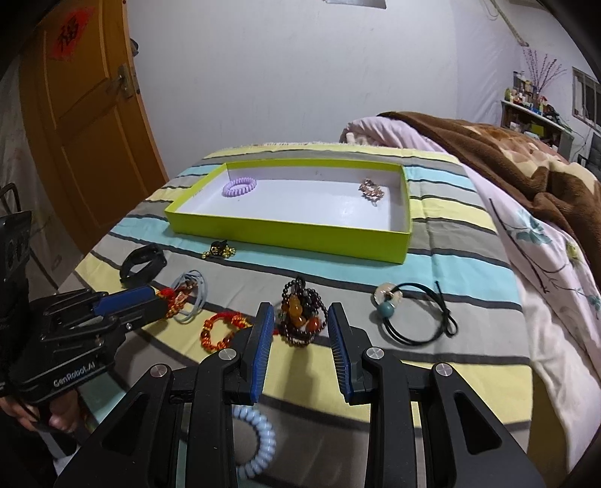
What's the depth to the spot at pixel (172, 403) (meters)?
Its depth is about 0.058 meters.
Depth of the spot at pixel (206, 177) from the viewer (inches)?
12.6 inches or so.
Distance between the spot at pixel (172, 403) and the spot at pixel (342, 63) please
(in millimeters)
My estimate is 1504 millimeters.
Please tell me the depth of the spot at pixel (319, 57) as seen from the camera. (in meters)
Roughly 0.955 meters from the viewpoint.
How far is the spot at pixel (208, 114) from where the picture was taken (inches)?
Roughly 42.9 inches from the viewpoint.
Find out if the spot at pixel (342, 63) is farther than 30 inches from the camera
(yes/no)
yes
